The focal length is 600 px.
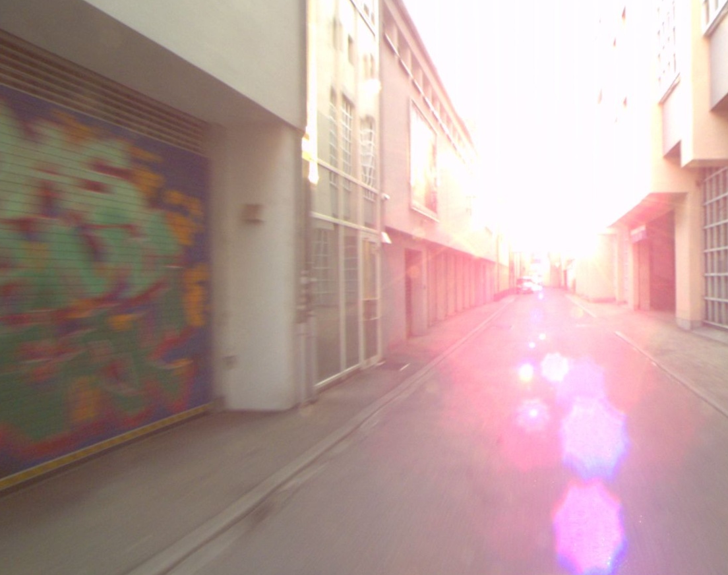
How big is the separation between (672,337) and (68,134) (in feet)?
41.9

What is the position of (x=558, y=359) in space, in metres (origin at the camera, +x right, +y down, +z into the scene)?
(3.99, 1.47, 11.69)

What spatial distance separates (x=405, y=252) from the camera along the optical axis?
14.6 metres

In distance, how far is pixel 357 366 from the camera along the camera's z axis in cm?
1243

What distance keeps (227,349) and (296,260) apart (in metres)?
1.30

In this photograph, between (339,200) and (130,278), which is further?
(339,200)

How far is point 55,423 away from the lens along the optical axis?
568 centimetres

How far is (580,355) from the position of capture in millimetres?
11880

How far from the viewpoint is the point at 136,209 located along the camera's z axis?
662 cm

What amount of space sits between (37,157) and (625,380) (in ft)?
25.0

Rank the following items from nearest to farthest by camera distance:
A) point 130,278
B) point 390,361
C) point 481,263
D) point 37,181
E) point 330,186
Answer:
point 37,181, point 130,278, point 330,186, point 390,361, point 481,263

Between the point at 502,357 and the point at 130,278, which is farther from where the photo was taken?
the point at 502,357

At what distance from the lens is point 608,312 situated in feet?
77.8

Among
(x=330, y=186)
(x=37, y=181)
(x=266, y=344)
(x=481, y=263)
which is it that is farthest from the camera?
(x=481, y=263)

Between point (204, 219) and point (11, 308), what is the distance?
8.74ft

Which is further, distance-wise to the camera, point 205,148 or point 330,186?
point 330,186

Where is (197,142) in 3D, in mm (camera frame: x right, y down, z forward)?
(-1789, -1717, 7962)

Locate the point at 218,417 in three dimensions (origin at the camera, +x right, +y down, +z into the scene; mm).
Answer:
(-1497, 1484, 7712)

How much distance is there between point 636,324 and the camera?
17483mm

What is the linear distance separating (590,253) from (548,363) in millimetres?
24496

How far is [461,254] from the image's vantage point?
24.5 metres

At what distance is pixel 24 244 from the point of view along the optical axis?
5.46 m

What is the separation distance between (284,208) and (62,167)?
93.9 inches
